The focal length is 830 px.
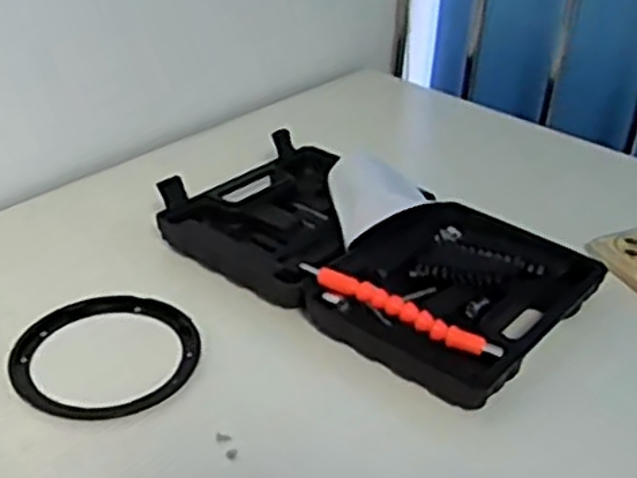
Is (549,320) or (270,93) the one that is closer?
(549,320)

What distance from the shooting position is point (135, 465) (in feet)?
1.77

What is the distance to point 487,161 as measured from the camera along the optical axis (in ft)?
3.83

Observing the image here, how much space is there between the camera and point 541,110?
1215 millimetres

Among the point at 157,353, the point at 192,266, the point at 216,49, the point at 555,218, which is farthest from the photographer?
the point at 216,49

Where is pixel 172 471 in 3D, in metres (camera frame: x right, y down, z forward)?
(-0.093, 0.148, 0.533)

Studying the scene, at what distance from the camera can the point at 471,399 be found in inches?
22.96

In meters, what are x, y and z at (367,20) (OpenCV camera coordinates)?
(0.074, -0.326, 1.245)

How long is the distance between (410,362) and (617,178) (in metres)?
0.53

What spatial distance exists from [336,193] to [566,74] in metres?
0.57

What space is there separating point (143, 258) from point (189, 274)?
0.172 feet

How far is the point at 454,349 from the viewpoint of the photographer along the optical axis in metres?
0.62

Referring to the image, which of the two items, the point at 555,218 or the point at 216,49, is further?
the point at 216,49

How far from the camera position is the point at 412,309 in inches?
24.67

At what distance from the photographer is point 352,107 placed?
3.984 ft

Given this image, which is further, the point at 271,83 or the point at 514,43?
the point at 271,83

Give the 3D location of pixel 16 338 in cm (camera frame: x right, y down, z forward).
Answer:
(-22.6, 7.4, 63.7)

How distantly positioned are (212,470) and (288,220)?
29.0 cm

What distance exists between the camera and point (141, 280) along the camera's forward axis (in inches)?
29.21

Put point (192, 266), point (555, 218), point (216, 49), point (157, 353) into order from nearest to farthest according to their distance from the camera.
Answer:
point (157, 353) < point (192, 266) < point (555, 218) < point (216, 49)

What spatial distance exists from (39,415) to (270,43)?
0.88 m

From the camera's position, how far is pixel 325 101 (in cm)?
120.6

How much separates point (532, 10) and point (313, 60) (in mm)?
344
